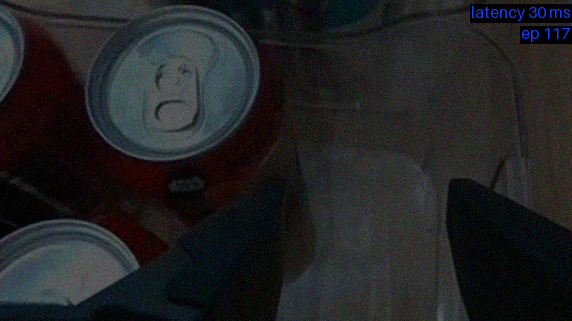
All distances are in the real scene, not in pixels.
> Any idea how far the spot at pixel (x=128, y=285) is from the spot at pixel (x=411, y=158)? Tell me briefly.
About 234 mm, straight-line.
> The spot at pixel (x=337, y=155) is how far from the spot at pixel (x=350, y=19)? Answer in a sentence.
They're about 81 mm apart.
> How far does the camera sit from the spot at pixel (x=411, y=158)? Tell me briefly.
Close to 284 mm.
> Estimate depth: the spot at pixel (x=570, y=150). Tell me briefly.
277 mm or so.
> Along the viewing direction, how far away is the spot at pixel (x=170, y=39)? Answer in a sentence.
The depth is 178 mm.
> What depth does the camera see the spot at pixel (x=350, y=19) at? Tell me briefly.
234 mm from the camera.
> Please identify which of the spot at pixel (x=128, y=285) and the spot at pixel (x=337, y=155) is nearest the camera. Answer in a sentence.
I'd say the spot at pixel (x=128, y=285).
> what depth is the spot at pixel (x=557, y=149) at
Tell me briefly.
Around 278 mm.
